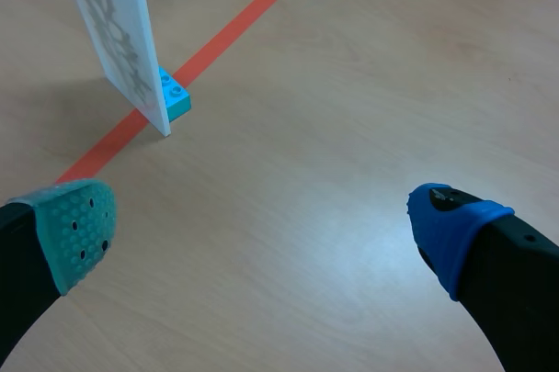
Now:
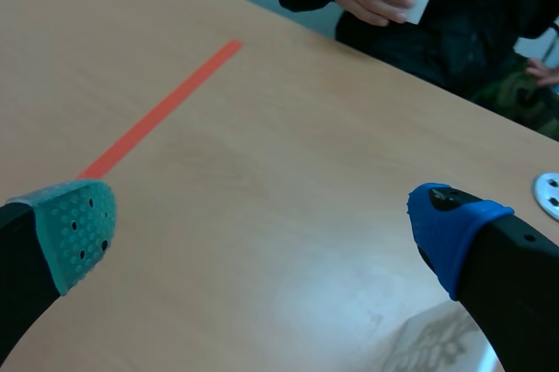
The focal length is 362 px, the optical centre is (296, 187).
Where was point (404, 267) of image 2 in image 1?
[522, 152]
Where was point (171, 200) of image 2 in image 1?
[294, 78]
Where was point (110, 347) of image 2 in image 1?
[258, 202]
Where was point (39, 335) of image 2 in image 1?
[190, 187]
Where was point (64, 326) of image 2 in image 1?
[212, 181]
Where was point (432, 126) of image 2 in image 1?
[537, 27]
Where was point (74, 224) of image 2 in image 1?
on the gripper
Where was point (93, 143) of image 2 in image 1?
[209, 21]
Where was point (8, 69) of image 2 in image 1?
out of view
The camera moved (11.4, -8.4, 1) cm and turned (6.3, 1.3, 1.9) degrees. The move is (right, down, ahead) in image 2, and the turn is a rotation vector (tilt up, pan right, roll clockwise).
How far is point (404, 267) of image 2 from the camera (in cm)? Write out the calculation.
In image 1: (522, 152)
Lens distortion: small
Without the rotation = (522, 152) rotated by (-6.3, -1.3, -1.9) degrees = (509, 185)
Disparity in x = 509 − 404 = 105 px
Pixels from centre = 509 − 296 = 213 px
Depth = (focal length × move right − pixels from centre × move ahead) / disparity = (362 × 11.4 − 213 × 1) / 105 = (4126.8 − 213) / 105 = 3913.8 / 105 = 37.3 cm
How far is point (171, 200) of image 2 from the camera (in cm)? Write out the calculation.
In image 1: (294, 78)
Lens distortion: small
Without the rotation = (294, 78) rotated by (-6.3, -1.3, -1.9) degrees = (283, 120)
Disparity in x = 283 − 171 = 112 px
Pixels from centre = 283 − 296 = -13 px
Depth = (focal length × move right − pixels from centre × move ahead) / disparity = (362 × 11.4 − (-13) × 1) / 112 = (4126.8 − (-13)) / 112 = 4139.8 / 112 = 37.0 cm
